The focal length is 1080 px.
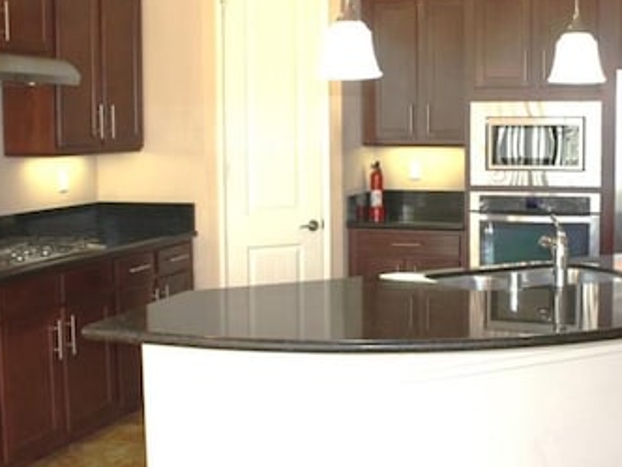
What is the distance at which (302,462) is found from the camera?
3250 mm

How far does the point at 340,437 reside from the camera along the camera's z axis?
3.25 m

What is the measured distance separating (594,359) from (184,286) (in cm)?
284

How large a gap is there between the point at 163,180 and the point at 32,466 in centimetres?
185

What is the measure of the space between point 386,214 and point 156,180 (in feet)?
4.92

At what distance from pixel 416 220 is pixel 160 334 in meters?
3.74

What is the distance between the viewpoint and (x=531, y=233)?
597 cm

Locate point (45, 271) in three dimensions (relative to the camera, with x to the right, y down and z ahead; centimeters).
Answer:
(-113, 16, 472)

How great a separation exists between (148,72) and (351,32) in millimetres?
2888

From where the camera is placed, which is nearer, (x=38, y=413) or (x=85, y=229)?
(x=38, y=413)

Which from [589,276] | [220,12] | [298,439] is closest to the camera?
[298,439]

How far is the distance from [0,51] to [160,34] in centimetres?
123

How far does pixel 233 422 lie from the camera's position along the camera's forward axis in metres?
3.28

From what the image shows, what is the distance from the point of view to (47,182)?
5801 millimetres

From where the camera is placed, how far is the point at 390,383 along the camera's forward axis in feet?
10.7

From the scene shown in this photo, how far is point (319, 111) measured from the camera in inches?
240

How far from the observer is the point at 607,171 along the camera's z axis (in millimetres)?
5823

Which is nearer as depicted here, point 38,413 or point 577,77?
point 577,77

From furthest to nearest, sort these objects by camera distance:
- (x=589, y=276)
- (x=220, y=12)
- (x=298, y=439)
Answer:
(x=220, y=12), (x=589, y=276), (x=298, y=439)

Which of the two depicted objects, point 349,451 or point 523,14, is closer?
point 349,451

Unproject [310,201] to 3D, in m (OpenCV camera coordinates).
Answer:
(0.00, -0.18, 6.17)

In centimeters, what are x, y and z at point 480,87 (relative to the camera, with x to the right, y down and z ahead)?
(96, -82, 605)

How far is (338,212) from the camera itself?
6239 mm
